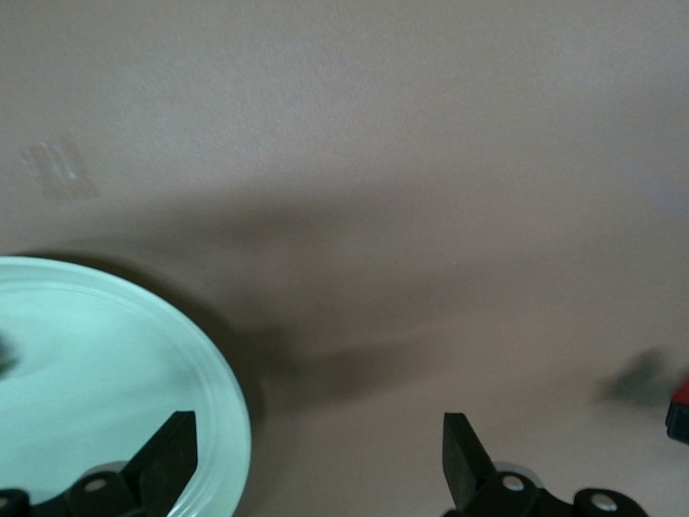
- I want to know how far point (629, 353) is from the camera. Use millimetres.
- About 298 millimetres.
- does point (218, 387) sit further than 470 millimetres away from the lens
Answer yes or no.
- no
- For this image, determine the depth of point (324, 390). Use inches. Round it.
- Point (324, 390) sits about 10 inches away.
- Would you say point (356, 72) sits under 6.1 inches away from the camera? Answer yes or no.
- no
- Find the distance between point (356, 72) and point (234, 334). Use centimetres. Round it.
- Looks like 15 centimetres.
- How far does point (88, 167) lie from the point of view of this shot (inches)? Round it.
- Around 8 inches.
